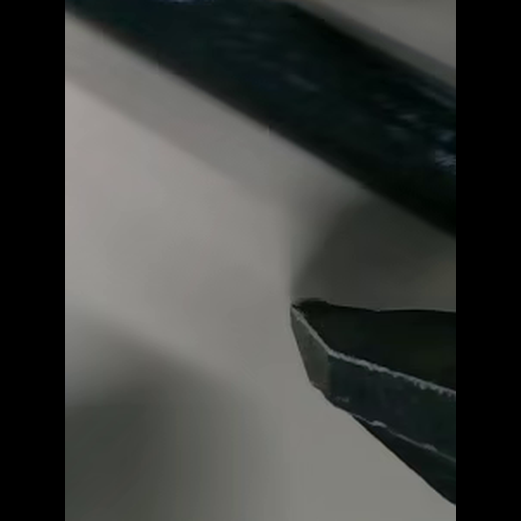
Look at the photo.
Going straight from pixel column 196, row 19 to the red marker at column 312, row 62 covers 20 millimeters.
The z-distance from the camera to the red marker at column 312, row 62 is 99 millimeters.
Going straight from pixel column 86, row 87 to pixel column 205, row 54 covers 33 millimeters.
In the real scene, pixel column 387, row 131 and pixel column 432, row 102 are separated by 7 millimeters, point to point.
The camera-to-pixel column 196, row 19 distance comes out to 102 millimeters.
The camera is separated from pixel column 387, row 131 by 94 millimeters.
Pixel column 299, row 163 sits 116 millimeters from the camera.
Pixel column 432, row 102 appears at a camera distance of 92 millimeters.
